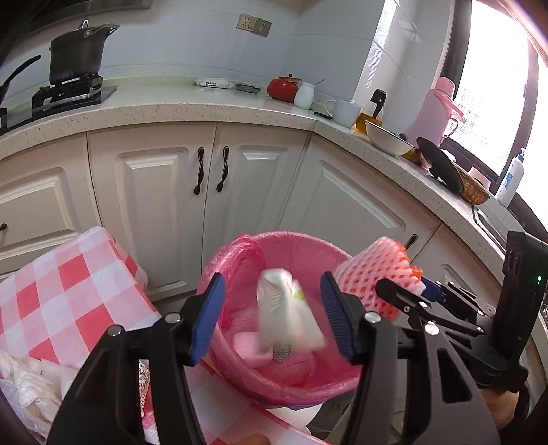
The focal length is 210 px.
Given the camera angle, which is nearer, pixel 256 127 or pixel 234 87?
pixel 256 127

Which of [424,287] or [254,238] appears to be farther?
[254,238]

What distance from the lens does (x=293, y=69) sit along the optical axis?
33.87 inches

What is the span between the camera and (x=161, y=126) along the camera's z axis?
35.2 cm

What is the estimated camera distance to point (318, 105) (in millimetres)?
742

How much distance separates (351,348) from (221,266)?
0.193 metres

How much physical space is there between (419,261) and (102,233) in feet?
2.195

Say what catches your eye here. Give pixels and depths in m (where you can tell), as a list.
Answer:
- pink bag-lined bin (239, 253): 0.267 m
- net (373, 270)
- red-and-white checked table (69, 280)

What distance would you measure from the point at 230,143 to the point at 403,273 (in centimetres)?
46.0

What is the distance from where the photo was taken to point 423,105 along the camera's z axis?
56.2 centimetres

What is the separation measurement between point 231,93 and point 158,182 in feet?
1.387

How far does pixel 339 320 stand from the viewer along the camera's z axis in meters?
0.087

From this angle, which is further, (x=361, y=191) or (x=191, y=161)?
(x=361, y=191)

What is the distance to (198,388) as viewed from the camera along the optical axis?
0.571ft

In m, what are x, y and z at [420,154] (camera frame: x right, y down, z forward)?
(0.526, -0.252, 0.586)

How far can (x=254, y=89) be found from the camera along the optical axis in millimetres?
839

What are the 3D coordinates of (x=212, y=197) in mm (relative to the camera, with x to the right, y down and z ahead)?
(-168, -76, 564)

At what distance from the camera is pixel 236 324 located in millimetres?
371
